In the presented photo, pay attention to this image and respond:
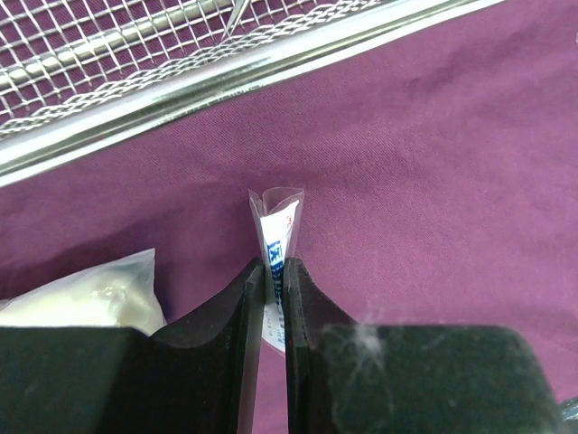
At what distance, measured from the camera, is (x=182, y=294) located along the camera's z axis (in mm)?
154

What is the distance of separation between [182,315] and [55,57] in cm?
10.8

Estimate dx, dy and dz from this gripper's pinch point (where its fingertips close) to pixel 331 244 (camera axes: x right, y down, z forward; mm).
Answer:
(25, -8, 13)

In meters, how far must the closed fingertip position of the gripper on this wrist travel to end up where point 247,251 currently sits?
0.014

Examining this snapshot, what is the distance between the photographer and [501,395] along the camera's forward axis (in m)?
0.030

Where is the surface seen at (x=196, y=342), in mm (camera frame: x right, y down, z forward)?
(-17, 22, 63)

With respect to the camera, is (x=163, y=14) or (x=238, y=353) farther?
(x=163, y=14)

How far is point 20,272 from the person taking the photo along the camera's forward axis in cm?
13.2

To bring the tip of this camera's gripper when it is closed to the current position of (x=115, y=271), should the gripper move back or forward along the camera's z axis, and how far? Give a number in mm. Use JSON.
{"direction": "back", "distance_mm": 29}

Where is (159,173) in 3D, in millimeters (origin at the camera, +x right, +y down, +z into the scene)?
(-49, -18, 129)

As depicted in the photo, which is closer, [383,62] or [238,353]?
[238,353]

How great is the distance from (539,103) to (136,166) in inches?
6.83

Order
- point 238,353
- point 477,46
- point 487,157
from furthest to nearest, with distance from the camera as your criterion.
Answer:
1. point 487,157
2. point 477,46
3. point 238,353

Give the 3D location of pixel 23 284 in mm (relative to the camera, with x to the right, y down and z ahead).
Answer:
(-103, 24, 134)

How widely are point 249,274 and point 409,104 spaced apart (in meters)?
0.092

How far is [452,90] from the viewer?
0.474ft

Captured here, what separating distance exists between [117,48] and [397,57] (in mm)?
97

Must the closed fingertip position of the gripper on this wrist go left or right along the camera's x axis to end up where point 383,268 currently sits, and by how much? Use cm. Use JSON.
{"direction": "right", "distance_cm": 5.3}

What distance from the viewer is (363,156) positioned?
14.7 cm

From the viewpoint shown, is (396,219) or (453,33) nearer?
(453,33)

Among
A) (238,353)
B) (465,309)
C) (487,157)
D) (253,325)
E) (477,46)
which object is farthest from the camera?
(465,309)

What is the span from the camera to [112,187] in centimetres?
12.7

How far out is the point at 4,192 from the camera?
118mm

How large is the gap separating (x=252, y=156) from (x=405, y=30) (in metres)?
0.073

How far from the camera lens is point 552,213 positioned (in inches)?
7.53

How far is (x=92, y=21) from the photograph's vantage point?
0.104 metres
